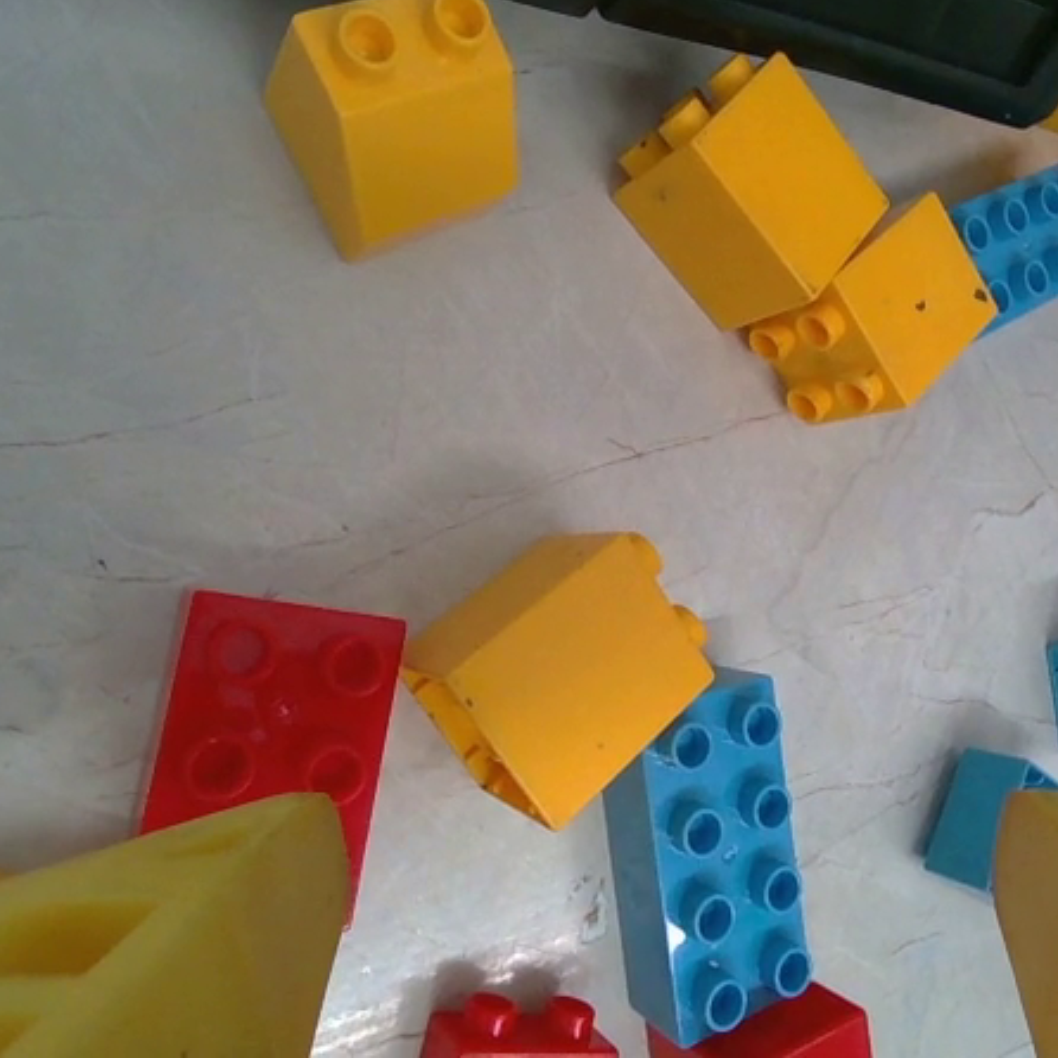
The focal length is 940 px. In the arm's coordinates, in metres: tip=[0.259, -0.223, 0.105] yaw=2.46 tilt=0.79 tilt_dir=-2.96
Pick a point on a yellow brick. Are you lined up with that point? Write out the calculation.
Yellow brick: pixel (561, 667)
Spot straight below the gripper: (396, 740)
Error right in the image ≈ 0.016 m
Error up in the image ≈ 0.014 m
Image right, in the arm's axes = (cos(yaw), sin(yaw)) = (cos(2.46), sin(2.46)) = (-0.777, 0.630)
Image up, in the arm's axes = (-sin(yaw), cos(yaw)) = (-0.630, -0.777)
Move = error right × image right + error up × image up = 0.016 × (-0.777, 0.630) + 0.014 × (-0.630, -0.777) = (-0.021, -0.001) m
New position = tip + move = (0.259, -0.223) + (-0.021, -0.001) = (0.238, -0.224) m
Length of the move = √((-0.021)² + (-0.001)²) = 0.021 m
Lined up (within 0.02 m)? 0.021 ≥ 0.02, so no
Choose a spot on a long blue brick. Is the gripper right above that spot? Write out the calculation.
Long blue brick: pixel (710, 857)
Spot straight below the gripper: (396, 740)
Error right in the image ≈ 0.050 m
Error up in the image ≈ -0.022 m
Image right, in the arm's axes = (cos(yaw), sin(yaw)) = (cos(2.46), sin(2.46)) = (-0.777, 0.630)
Image up, in the arm's axes = (-sin(yaw), cos(yaw)) = (-0.630, -0.777)
Move = error right × image right + error up × image up = 0.050 × (-0.777, 0.630) + (-0.022) × (-0.630, -0.777) = (-0.025, 0.049) m
New position = tip + move = (0.259, -0.223) + (-0.025, 0.049) = (0.234, -0.174) m
Length of the move = √((-0.025)² + 0.049²) = 0.055 m
Lined up (within 0.02 m)? 0.055 ≥ 0.02, so no
